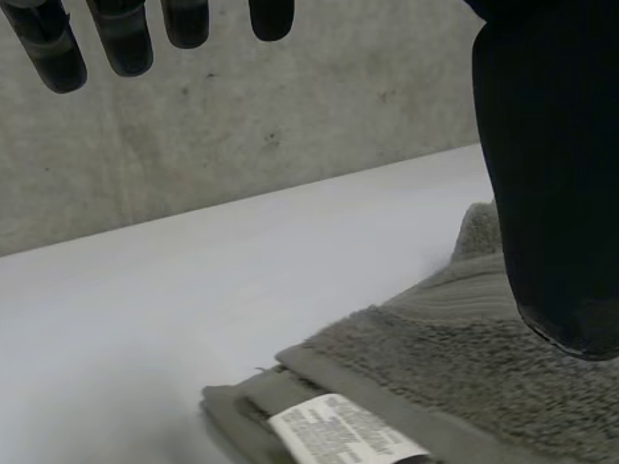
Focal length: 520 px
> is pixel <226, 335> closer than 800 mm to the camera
Yes
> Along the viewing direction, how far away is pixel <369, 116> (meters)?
About 0.801 m from the camera.
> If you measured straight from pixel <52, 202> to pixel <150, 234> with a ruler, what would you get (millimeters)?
Just about 122 mm.
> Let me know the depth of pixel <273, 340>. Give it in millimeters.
The camera is 338 mm from pixel <273, 340>.
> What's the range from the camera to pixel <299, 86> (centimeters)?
I'd say 72.8 cm.
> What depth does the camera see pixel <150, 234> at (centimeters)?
I'd estimate 59.3 cm.
